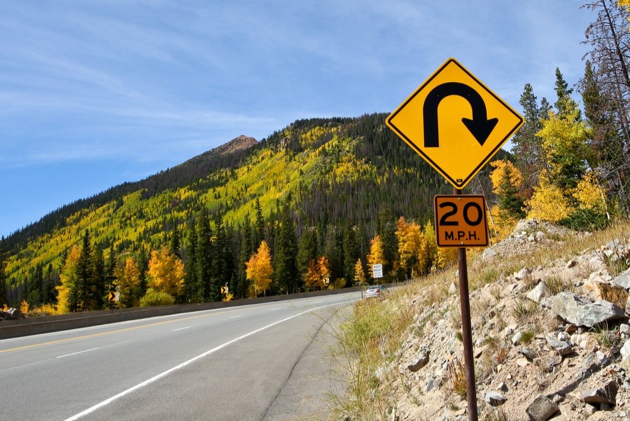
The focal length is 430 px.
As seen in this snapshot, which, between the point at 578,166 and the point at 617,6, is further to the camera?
the point at 578,166

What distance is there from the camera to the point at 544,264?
6.36 meters

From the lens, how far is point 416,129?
400cm

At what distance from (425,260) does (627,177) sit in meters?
62.6

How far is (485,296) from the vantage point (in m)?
6.08

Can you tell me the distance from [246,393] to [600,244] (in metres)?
6.07

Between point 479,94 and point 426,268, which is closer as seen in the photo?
point 479,94

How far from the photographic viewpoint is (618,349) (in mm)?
3615

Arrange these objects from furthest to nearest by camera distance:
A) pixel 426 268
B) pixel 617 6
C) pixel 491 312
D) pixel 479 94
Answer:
pixel 426 268
pixel 617 6
pixel 491 312
pixel 479 94

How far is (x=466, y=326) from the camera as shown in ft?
11.2

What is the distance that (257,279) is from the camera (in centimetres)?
7719

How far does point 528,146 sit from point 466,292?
38.1 meters

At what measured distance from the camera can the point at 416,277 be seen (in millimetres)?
14000

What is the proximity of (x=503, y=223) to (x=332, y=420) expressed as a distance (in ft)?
146

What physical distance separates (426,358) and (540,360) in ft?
6.12

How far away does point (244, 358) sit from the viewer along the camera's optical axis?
1066 centimetres

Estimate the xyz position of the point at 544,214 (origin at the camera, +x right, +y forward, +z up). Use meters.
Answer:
(15.87, 29.55, -0.31)

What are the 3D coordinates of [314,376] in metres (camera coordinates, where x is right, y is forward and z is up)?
(-0.02, 8.60, -3.34)

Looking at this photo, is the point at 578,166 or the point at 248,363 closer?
the point at 248,363

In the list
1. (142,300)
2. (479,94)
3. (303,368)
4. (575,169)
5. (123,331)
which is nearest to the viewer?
(479,94)

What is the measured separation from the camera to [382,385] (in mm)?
5816

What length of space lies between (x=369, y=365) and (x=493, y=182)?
44.7m

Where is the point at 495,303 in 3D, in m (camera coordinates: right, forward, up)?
(2.41, 5.70, -1.24)
